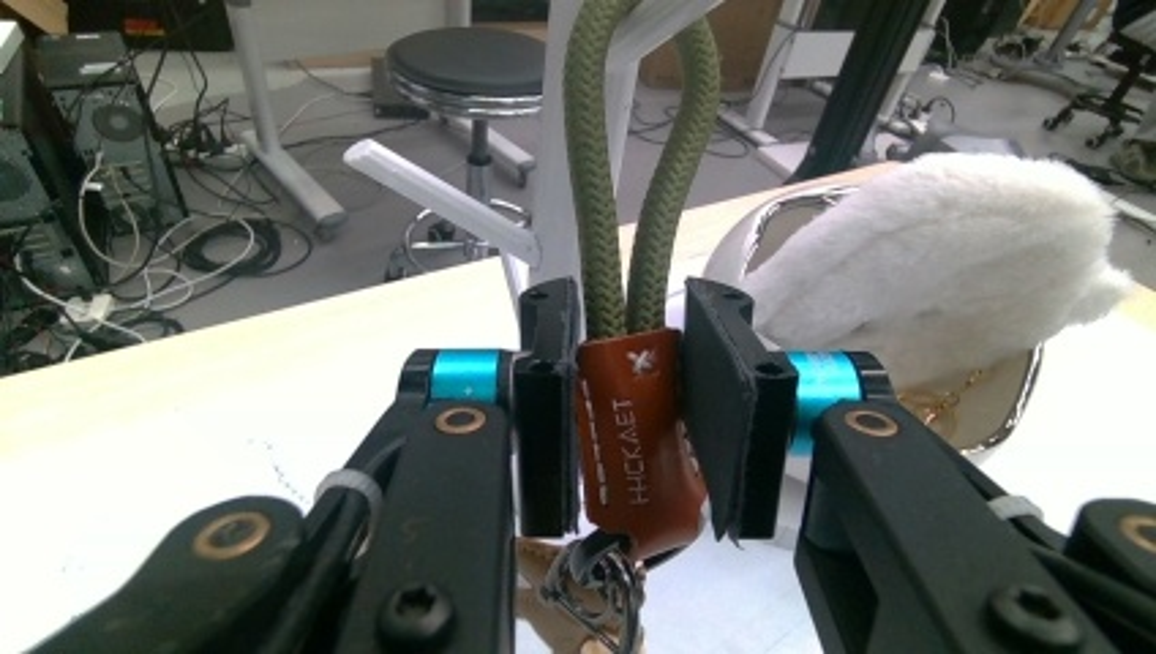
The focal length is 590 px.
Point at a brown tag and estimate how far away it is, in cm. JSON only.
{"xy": [639, 470], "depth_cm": 10.3}
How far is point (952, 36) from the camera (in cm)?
334.6
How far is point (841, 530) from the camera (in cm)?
7.6
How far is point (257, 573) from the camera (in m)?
0.05
